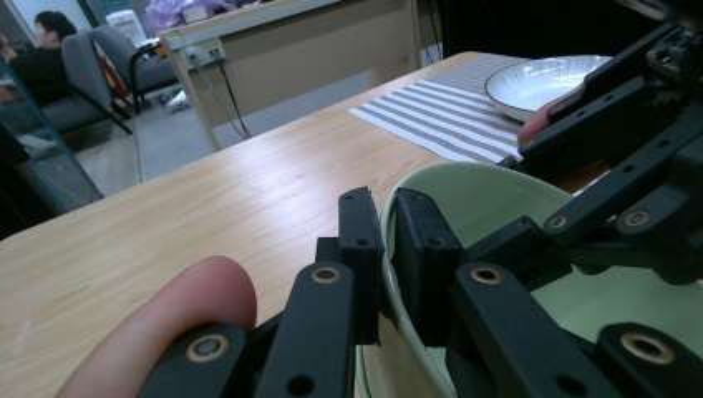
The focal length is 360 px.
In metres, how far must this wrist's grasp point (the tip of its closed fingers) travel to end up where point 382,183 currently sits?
0.266

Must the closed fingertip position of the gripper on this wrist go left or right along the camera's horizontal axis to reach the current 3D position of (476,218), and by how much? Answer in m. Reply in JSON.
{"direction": "right", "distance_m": 0.047}

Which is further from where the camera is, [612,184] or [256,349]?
[612,184]

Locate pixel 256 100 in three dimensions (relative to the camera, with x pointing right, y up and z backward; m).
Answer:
(-0.410, 0.425, -1.542)

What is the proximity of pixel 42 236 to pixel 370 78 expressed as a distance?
5.070 feet

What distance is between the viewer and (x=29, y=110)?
4.527ft

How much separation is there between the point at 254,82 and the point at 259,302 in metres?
1.392

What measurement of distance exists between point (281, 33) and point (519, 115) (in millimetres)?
1311

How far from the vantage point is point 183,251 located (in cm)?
35.0

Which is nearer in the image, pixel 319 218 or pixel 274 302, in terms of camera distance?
pixel 274 302

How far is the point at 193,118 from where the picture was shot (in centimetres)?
270.2

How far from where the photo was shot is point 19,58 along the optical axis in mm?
2394

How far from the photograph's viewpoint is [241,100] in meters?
1.516

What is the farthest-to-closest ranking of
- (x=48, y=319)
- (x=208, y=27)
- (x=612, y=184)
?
(x=208, y=27) > (x=48, y=319) > (x=612, y=184)

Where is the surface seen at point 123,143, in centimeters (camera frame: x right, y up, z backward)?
(-163.9, 40.2, -256.8)

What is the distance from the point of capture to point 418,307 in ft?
0.251

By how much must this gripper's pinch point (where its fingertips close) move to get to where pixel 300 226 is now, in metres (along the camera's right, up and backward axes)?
(-0.058, -0.018, -0.232)

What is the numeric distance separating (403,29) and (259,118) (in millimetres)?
805

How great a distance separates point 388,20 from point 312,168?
57.74 inches

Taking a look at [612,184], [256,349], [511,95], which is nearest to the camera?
[256,349]

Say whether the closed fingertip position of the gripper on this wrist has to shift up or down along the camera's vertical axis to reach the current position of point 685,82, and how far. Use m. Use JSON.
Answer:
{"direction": "up", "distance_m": 0.047}

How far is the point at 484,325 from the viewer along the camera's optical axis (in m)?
0.059

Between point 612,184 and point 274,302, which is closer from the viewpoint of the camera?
point 612,184

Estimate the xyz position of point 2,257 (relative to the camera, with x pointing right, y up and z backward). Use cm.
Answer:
(-40.0, -6.7, -40.9)

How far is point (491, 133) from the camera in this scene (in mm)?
415

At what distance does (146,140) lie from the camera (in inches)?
99.59
